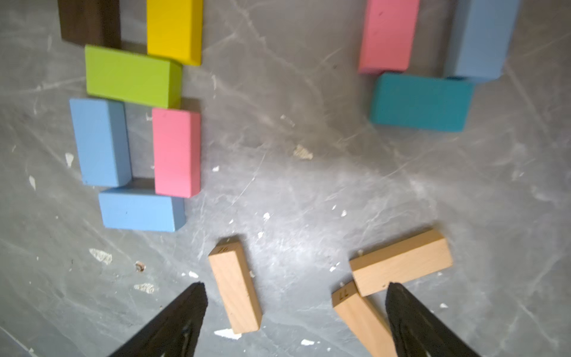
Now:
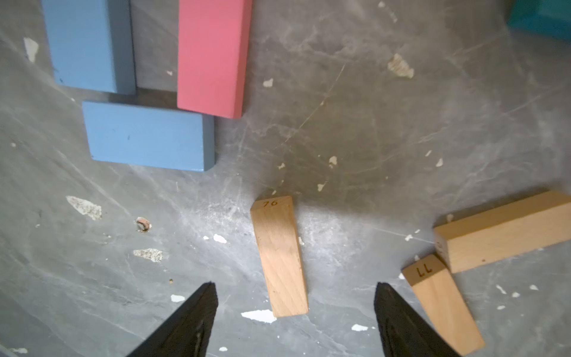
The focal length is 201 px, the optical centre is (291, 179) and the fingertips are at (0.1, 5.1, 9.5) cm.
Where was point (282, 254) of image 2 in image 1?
[233, 285]
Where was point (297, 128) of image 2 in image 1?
[238, 196]
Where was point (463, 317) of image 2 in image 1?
[380, 332]
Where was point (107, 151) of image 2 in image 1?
[113, 221]
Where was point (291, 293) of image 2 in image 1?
[243, 314]
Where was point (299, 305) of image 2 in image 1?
[251, 324]
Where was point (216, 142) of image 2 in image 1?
[185, 208]
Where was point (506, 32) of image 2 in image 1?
[370, 126]
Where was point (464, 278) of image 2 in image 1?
[378, 299]
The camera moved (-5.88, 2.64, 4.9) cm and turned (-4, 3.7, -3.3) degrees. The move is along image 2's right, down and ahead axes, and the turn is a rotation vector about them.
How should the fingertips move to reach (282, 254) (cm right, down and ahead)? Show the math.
Match in image 1: (233, 285)
Lens distortion: small
With the camera's turn undone = (233, 285) rotated by (4, -3.7, 3.3) degrees = (215, 266)
Shift in x = 215 - 282 = -67 px
Pixels from centre = 215 - 291 = -76 px
Depth = (focal length * move right - pixels from centre * move ahead) / shift = (201 * (-5.88) - (-76) * 4.9) / (-67) = (-1181.88 - (-372.4)) / (-67) = -809.48 / (-67) = 12.1 cm
Right of the camera: about -0.6 cm
Down from the camera: about 4.2 cm
Offset = (right, down, depth) - fingertips = (-0.6, 4.2, 12.1) - (0.1, 5.1, 9.5) = (-0.7, -0.9, 2.6) cm
If I closed now, would that point be between the fingertips? no
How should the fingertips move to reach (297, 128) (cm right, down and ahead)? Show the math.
Match in image 1: (238, 196)
Lens distortion: small
With the camera's turn undone = (238, 196) rotated by (4, -3.7, 3.3) degrees = (224, 179)
Shift in x = 224 - 297 = -73 px
Pixels from centre = 224 - 291 = -67 px
Depth = (focal length * move right - pixels from centre * move ahead) / shift = (201 * (-5.88) - (-67) * 4.9) / (-73) = (-1181.88 - (-328.3)) / (-73) = -853.58 / (-73) = 11.7 cm
Right of the camera: about 0.4 cm
Down from the camera: about -2.8 cm
Offset = (right, down, depth) - fingertips = (0.4, -2.8, 11.7) - (0.1, 5.1, 9.5) = (0.3, -7.9, 2.2) cm
If I closed now, would that point be between the fingertips? no
